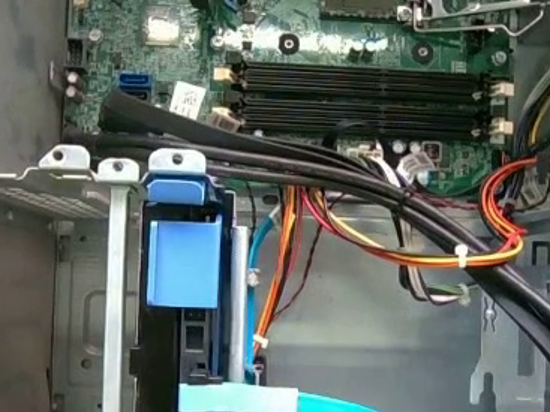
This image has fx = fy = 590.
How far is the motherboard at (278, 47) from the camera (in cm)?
32.5
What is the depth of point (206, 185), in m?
0.183
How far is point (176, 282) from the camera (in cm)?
18.0
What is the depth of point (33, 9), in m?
0.270
